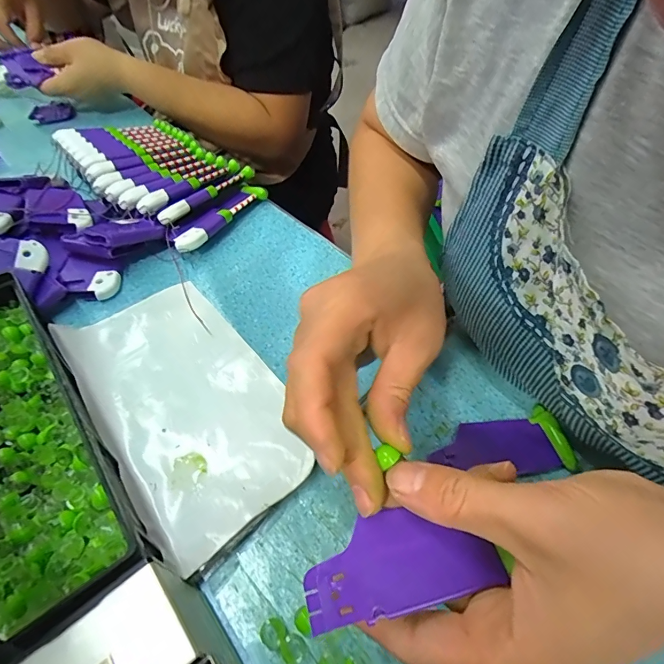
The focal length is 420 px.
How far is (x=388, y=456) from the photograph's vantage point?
0.582 ft

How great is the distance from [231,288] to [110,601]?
0.26 metres

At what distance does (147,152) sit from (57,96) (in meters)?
0.26

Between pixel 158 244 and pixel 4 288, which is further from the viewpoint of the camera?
pixel 158 244

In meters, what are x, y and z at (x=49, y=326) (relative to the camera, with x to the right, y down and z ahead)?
(-0.216, -0.004, 0.321)

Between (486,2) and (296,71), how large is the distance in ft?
1.61

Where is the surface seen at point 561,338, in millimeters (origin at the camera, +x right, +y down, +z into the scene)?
(108, 3, 197)

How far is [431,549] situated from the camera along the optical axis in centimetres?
16.9

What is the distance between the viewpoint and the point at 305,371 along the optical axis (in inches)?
6.25

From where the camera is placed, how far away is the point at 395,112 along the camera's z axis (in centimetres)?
31.1

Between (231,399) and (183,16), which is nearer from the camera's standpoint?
(231,399)

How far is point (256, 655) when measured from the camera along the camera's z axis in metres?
0.21

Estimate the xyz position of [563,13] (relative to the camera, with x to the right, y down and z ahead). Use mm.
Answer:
(94, -129, 170)

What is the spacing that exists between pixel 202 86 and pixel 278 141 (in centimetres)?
13.0

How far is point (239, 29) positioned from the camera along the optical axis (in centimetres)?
57.0

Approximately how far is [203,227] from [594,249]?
0.32 m

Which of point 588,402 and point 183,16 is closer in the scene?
point 588,402

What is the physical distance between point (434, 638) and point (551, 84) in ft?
0.75

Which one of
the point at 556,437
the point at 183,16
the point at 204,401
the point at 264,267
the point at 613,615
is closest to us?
the point at 613,615

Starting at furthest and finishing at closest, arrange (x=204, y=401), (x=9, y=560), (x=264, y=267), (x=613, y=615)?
(x=264, y=267)
(x=204, y=401)
(x=9, y=560)
(x=613, y=615)

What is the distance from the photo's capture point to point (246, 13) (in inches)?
22.37

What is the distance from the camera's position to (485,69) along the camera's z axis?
21.2 centimetres

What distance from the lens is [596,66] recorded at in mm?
165
